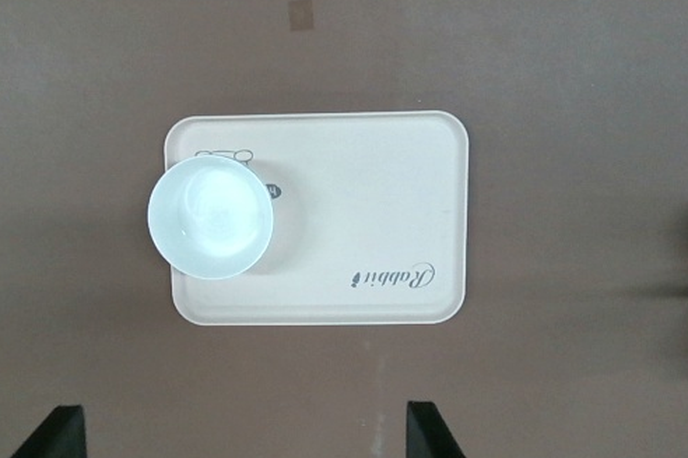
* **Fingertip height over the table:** 40.2 cm
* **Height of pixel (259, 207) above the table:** 3.4 cm
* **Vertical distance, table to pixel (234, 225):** 1.7 cm
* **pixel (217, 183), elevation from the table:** 1.7 cm
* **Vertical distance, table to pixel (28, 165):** 0.0 cm
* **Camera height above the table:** 55.5 cm
